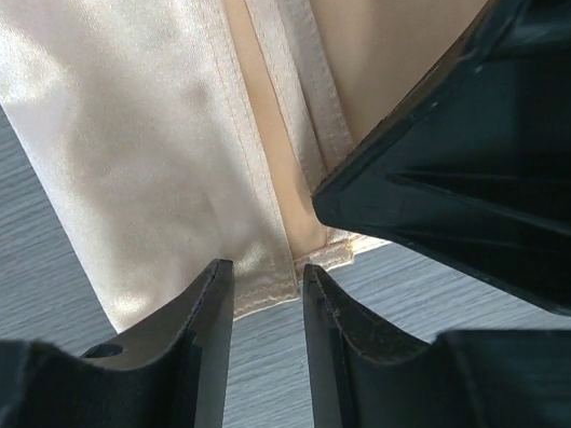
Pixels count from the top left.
(1) Hey, which is nearer the camera, the point at (492, 210) or the point at (29, 297)?
Solution: Of the point at (492, 210) and the point at (29, 297), nearest the camera position is the point at (492, 210).
(2) Is the separation between the point at (196, 308) and the camera under 200 millimeters?
Solution: Yes.
(3) Based on this photo, what's the distance between the point at (498, 253) and the point at (492, 210)?
Solution: The 3D distance between the point at (498, 253) and the point at (492, 210) comes to 18 millimeters.
(4) Which is farther away in this picture, the point at (186, 199) or the point at (382, 143)?
Solution: Out of the point at (186, 199) and the point at (382, 143), the one further from the camera is the point at (186, 199).
